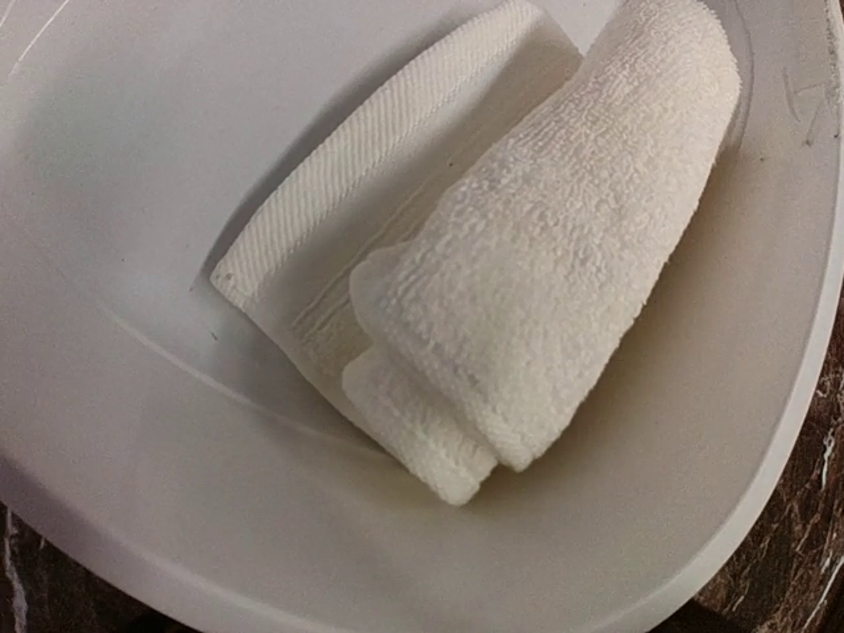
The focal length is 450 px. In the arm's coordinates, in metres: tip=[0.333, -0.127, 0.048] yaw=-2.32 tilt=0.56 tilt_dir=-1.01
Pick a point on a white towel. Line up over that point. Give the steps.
White towel: at (364, 191)
Where the gripper would land: (402, 514)
Offset right in the image ≈ -0.011 m
Offset up in the image ≈ 0.090 m
Image right, in the arm's axes = (cos(yaw), sin(yaw)) = (cos(-2.32), sin(-2.32)) = (-0.681, -0.732)
Image up, in the arm's axes = (-sin(yaw), cos(yaw)) = (0.732, -0.681)
Move = offset right · image right + offset up · image up = -0.011 · (-0.681, -0.732) + 0.090 · (0.732, -0.681) = (0.073, -0.053) m
Goal = tip + move = (0.333, -0.127) + (0.073, -0.053) = (0.406, -0.180) m
Distance to move = √(0.073² + (-0.053)²) = 0.090 m
Lined up already (within 0.02 m)? 0.090 ≥ 0.02, so no
